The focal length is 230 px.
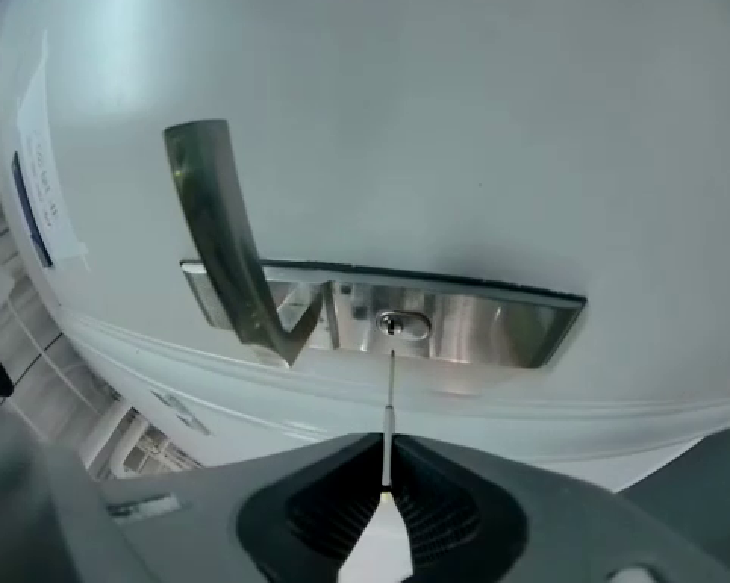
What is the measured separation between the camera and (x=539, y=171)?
0.08m

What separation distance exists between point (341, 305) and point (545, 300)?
127 mm

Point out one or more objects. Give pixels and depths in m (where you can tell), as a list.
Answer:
- keyhole (389, 324): 0.146 m
- key (388, 415)

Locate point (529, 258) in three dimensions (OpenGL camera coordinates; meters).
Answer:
(0.088, 0.020, -0.106)

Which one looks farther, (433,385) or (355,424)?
(355,424)

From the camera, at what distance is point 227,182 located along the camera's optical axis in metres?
0.08

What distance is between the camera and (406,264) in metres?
0.13

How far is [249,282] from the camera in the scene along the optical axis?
99 mm

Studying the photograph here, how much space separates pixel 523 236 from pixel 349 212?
9.1 cm

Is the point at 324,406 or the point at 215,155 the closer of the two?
the point at 215,155

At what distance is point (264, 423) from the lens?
0.871ft

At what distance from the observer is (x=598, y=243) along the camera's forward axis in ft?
0.29

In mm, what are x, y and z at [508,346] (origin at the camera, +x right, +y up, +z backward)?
(97, -36, -135)

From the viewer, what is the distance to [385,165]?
0.338 ft

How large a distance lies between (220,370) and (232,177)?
24.6 centimetres

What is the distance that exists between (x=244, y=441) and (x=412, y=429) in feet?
1.35

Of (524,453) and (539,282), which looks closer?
(539,282)

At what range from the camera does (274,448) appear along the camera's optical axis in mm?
379
